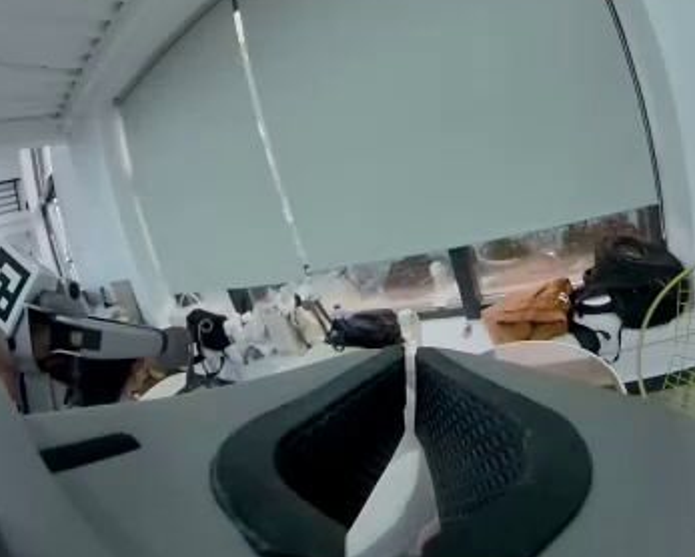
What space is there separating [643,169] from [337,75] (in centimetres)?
138.1

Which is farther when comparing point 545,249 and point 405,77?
point 545,249

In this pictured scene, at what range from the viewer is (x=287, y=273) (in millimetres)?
1816

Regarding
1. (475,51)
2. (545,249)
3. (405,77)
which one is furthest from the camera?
(545,249)

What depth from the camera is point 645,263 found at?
0.74 meters

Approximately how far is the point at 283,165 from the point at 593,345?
163.3 centimetres

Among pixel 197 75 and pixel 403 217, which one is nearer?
pixel 403 217

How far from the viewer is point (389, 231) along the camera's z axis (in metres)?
1.38

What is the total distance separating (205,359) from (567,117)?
2.62 meters

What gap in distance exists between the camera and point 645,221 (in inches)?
35.97

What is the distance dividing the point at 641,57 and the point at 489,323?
1.23 meters

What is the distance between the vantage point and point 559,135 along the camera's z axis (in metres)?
0.85

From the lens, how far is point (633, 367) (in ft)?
2.69

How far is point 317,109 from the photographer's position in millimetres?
1313

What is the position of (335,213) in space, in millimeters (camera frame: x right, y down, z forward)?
(-65, -318, 1487)

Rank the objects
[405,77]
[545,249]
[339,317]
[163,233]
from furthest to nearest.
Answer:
[163,233] > [339,317] > [545,249] > [405,77]

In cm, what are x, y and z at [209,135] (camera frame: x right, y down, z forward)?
(-92.0, -86.4, 175.8)

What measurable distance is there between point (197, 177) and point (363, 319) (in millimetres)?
1481

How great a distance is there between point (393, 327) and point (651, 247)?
115.1 centimetres

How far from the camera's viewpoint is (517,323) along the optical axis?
1.11 m

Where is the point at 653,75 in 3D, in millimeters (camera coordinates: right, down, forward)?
(1010, -624, 528)

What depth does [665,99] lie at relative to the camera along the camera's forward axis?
0.52m

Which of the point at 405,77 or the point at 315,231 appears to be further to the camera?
the point at 315,231
